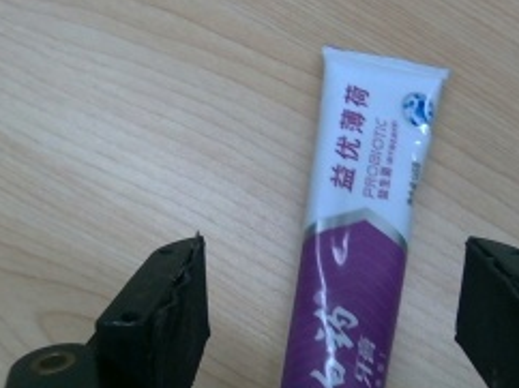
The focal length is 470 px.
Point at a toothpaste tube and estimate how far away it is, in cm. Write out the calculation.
Position in the image: (382, 91)
Endpoints: (300, 272), (402, 286)
Size in pixels = sqrt((402 - 300)^2 + (286 - 272)^2) = 103 px
Physical size ≈ 3.4 cm
Distance = focal length * physical size / size in pixels = 470 * 3.4 / 103 = 15.5 cm
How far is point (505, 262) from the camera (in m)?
0.086
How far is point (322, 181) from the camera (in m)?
0.155
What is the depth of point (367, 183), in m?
0.154
